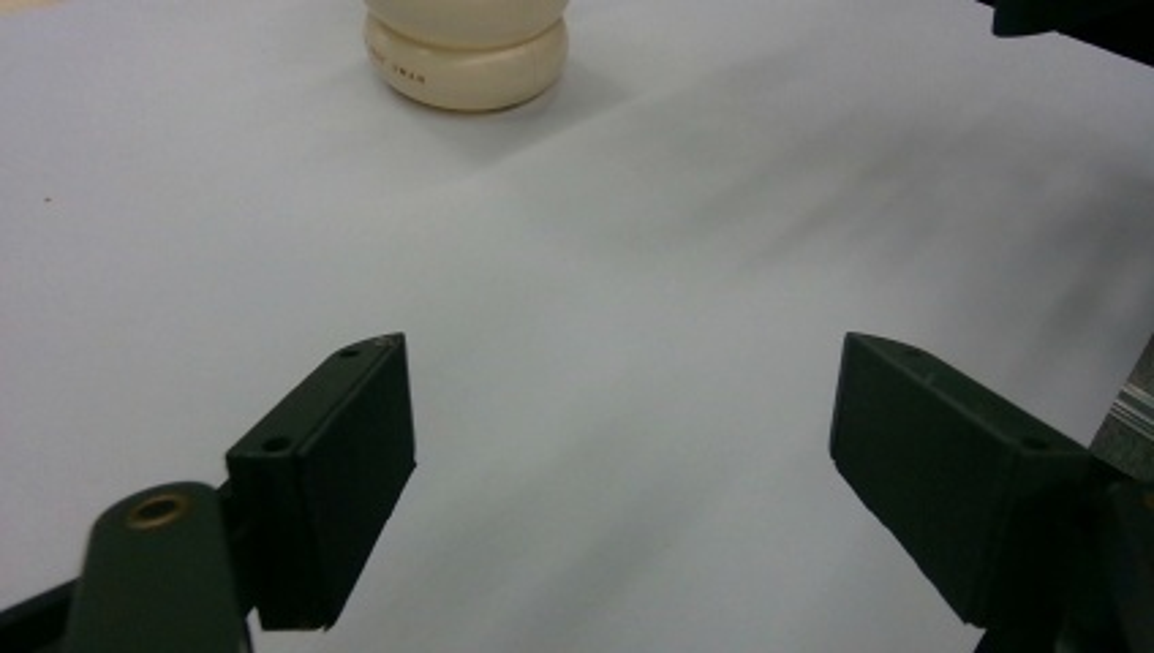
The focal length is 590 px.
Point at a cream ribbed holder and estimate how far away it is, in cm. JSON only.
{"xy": [466, 53], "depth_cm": 26.9}
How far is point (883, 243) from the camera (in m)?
0.274
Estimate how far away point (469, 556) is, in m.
0.170
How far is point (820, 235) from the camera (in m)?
0.273
